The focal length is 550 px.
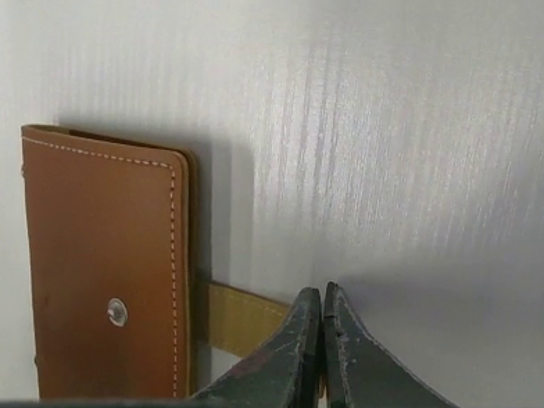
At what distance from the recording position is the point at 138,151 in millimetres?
158

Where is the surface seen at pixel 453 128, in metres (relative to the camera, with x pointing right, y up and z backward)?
(0.042, 0.018, -0.123)

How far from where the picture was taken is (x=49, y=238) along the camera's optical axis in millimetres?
190

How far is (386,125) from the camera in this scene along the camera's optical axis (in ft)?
0.434

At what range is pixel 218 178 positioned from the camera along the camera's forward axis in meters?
0.166

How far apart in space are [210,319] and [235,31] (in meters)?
0.087

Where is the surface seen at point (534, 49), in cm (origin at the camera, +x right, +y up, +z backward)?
(5.5, 3.3, -11.0)

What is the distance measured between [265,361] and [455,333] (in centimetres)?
5.9

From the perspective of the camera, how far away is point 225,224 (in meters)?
0.168

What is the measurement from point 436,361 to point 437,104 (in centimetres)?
6.4

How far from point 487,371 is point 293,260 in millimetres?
60

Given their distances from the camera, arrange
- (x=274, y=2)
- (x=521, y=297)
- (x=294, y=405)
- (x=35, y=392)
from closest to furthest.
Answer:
1. (x=294, y=405)
2. (x=521, y=297)
3. (x=274, y=2)
4. (x=35, y=392)

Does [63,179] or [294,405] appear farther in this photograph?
[63,179]

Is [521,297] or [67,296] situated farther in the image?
[67,296]

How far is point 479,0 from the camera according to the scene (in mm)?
115

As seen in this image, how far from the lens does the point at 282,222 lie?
6.10 inches

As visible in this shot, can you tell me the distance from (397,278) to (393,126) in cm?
3.8

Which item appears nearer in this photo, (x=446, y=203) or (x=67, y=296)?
(x=446, y=203)

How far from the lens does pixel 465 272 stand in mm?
126

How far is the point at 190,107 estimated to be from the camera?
0.168 m

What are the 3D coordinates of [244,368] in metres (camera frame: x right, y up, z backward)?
(-0.004, -0.027, -0.090)

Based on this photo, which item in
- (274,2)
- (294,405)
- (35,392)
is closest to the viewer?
(294,405)

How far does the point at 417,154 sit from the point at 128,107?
0.099 meters
